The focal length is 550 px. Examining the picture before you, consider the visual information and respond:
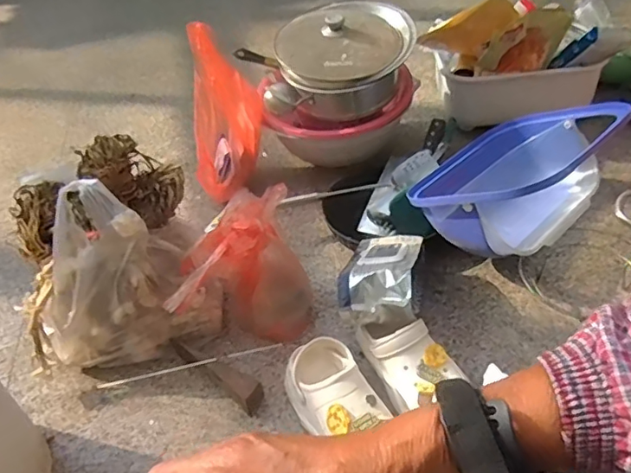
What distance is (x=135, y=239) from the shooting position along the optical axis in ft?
2.717

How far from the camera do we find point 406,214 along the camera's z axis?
1.050 m

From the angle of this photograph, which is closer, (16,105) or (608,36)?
(608,36)

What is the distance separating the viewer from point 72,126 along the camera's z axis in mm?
1701

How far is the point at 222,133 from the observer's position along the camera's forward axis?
1262 mm

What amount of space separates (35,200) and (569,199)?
0.966 m

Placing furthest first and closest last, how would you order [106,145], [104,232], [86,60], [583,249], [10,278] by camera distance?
[86,60], [10,278], [583,249], [106,145], [104,232]

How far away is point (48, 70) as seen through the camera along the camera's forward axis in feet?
6.881

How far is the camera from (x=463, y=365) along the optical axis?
0.861 meters

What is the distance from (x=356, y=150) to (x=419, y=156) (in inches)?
7.89

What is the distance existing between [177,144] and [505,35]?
2.890 feet

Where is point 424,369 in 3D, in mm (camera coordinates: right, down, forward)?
(152, 186, 763)

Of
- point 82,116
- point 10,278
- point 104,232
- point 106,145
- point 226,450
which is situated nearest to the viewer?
point 226,450

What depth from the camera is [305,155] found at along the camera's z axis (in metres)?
1.357

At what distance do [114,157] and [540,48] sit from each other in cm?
96.8

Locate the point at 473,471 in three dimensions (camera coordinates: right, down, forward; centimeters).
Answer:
(8.0, 11.8, 27.4)

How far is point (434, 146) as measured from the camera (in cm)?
122.6

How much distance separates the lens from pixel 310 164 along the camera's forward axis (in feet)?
4.499

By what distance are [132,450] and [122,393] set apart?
0.359 feet

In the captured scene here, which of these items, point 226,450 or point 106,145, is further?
point 106,145

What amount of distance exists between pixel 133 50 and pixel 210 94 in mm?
1168

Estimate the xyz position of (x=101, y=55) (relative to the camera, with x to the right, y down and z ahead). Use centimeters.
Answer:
(-83.3, -70.5, 217.6)

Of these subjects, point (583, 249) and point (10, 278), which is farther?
point (10, 278)
